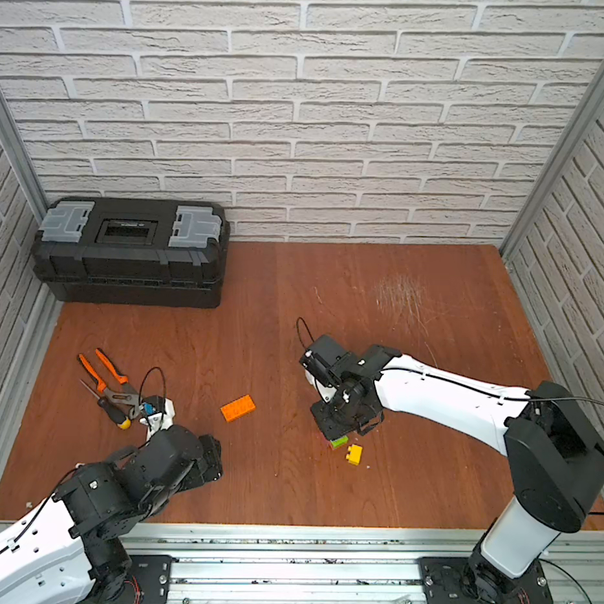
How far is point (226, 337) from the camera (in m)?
1.061
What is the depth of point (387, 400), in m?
0.615
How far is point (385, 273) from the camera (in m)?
1.187
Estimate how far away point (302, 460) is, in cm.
88.6
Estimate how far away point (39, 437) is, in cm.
91.3
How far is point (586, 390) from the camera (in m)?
0.972
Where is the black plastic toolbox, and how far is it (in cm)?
(134, 251), 98.4 cm
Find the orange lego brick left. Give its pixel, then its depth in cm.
(244, 405), 94.3 cm
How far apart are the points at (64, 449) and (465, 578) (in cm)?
73.8
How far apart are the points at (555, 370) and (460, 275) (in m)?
0.301
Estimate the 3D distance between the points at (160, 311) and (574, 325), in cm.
91.8
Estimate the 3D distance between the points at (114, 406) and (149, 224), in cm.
39.4
